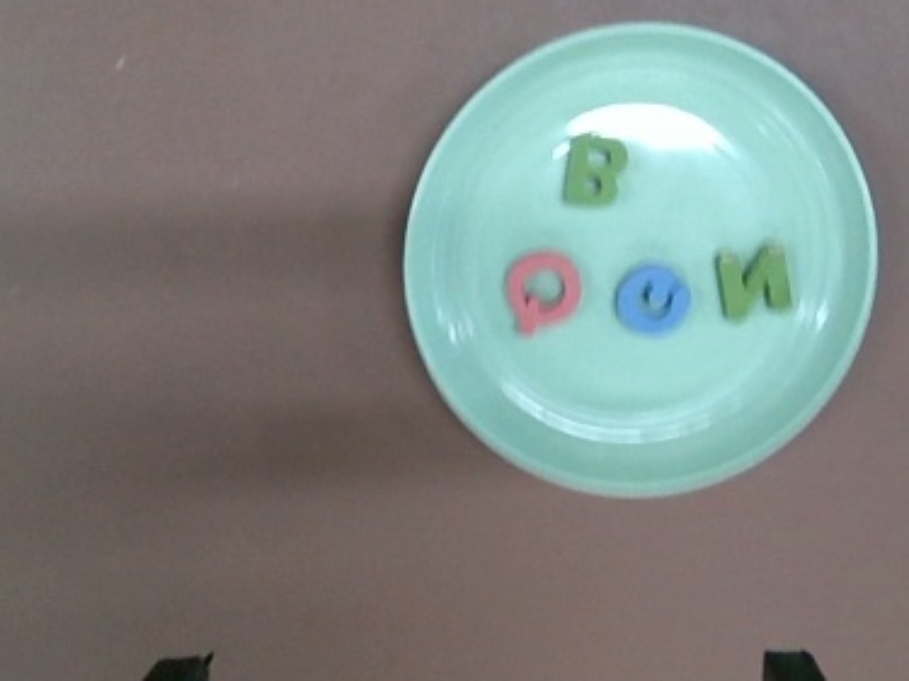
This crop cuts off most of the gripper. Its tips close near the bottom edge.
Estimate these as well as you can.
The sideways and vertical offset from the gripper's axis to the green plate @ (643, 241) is 55 mm to the right and 69 mm up.
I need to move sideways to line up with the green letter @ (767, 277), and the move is 109 mm to the right.
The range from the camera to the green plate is 411 mm.
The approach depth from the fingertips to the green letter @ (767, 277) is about 253 mm.
